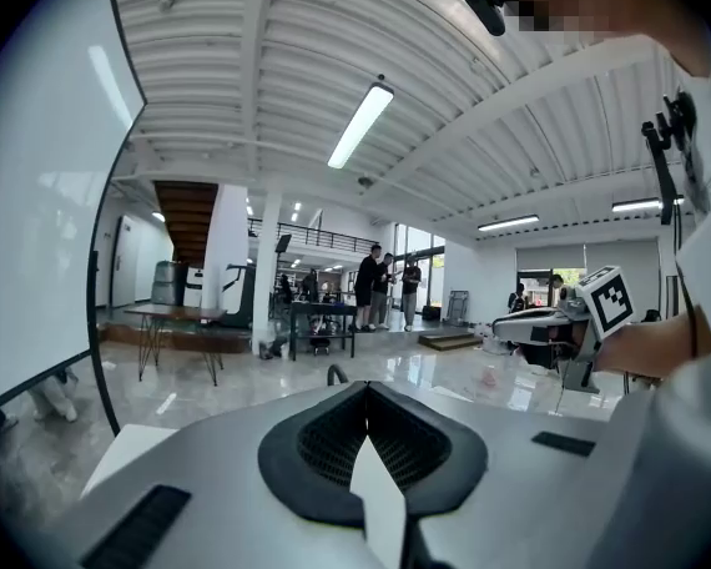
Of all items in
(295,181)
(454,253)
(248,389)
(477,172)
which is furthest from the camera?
(454,253)

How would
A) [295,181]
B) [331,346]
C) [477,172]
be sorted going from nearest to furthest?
[477,172] → [295,181] → [331,346]

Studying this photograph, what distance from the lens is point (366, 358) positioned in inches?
118.67

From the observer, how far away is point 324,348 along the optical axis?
116.47 inches

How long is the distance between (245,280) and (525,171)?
4574mm

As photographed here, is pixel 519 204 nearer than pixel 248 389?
No

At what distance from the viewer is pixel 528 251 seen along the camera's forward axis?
12.367ft

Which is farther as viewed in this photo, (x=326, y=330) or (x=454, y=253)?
(x=454, y=253)

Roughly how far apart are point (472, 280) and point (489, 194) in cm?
311.3

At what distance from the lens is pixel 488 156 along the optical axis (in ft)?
5.862

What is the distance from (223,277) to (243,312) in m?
0.809

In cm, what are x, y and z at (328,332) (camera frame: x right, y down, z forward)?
(-44.5, 79.1, 302.4)

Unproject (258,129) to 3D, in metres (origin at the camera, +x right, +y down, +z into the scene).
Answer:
(-1.193, -1.892, 1.788)

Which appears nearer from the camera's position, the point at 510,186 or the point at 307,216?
the point at 510,186

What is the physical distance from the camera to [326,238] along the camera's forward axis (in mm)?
5763

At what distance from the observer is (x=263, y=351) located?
8.344ft

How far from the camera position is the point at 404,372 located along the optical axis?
2.511 metres

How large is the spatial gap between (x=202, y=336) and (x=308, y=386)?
6.119ft

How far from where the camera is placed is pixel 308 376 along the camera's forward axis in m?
2.201

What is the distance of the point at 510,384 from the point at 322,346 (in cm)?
288.6

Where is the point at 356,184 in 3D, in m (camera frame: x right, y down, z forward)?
(-0.001, -1.754, 3.062)

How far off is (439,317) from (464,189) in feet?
14.305

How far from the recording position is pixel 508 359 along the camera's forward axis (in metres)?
2.917
